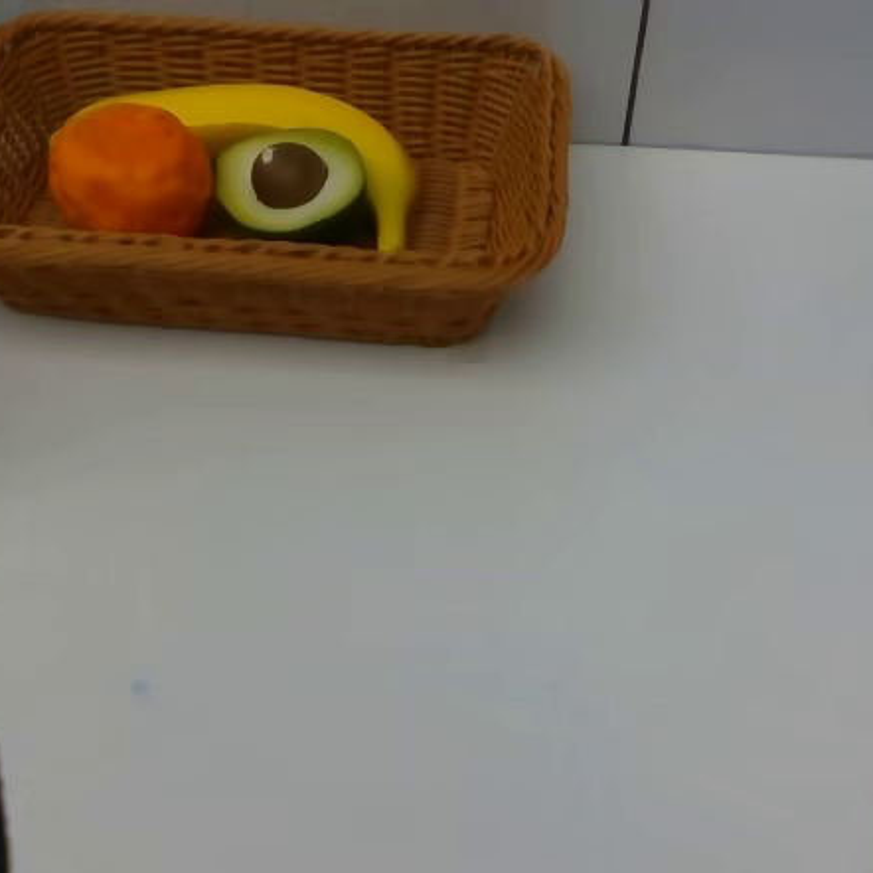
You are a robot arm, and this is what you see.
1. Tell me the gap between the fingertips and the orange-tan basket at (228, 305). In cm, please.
44.2 centimetres
